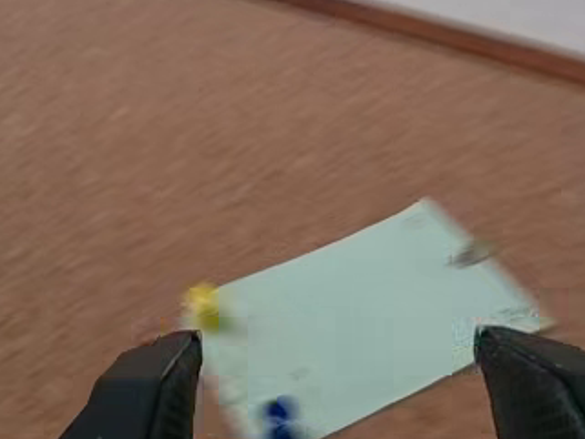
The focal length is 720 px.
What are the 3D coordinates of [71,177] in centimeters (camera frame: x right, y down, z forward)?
(-6.5, -1.2, 21.2)

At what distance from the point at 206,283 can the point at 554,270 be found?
3.44 inches

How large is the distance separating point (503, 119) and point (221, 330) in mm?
123

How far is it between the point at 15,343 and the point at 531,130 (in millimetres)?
165

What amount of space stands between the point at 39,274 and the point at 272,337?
6.4 cm

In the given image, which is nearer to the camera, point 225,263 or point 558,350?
point 558,350

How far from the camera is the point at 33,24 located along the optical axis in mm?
291

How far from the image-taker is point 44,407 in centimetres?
14.9

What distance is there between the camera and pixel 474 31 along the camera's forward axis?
0.28 meters

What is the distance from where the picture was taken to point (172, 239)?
0.19m

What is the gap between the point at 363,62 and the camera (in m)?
0.26

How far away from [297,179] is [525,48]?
11.1cm

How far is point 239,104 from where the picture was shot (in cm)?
24.2

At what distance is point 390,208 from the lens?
0.20 meters

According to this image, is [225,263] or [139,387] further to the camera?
[225,263]

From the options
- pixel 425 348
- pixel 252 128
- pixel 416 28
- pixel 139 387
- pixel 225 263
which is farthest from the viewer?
pixel 416 28

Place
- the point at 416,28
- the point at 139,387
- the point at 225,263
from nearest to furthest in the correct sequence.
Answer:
the point at 139,387, the point at 225,263, the point at 416,28

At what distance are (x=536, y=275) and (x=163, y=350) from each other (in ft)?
0.38

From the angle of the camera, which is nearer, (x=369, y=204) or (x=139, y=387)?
(x=139, y=387)

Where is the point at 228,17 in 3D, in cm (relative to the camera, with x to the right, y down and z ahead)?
(-2.6, -8.0, 29.2)

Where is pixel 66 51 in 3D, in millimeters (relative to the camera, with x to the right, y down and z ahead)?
(-85, -62, 272)

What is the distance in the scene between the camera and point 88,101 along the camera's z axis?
9.63 inches

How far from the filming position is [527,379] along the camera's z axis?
8.7 centimetres
